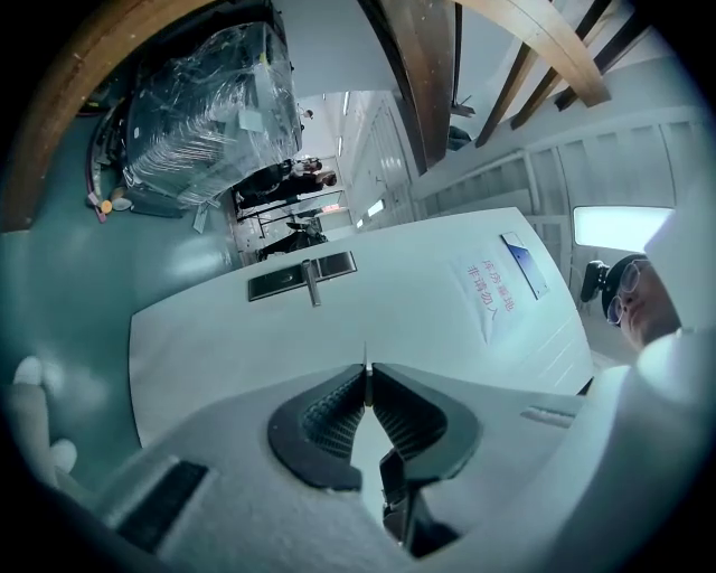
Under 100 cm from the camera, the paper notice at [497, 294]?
yes
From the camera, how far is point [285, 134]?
Somewhere near 60.5 cm.
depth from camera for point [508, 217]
Looks like 56.4 cm.
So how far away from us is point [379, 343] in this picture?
Close to 39.8 cm.
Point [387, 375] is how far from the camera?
Somewhere near 8.7 cm.
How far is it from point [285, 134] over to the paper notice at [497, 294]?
Approximately 108.5 cm.
